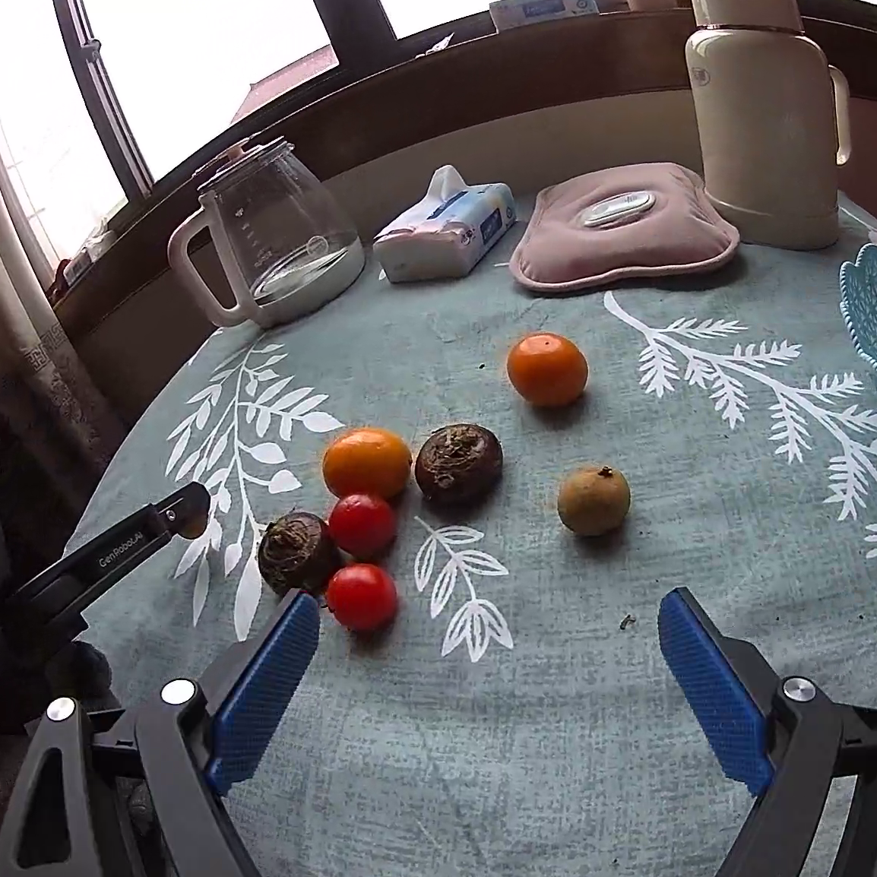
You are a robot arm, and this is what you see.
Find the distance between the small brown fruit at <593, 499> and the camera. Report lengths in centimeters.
Depth: 16.8 cm.
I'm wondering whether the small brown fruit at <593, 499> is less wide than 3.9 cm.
Yes.
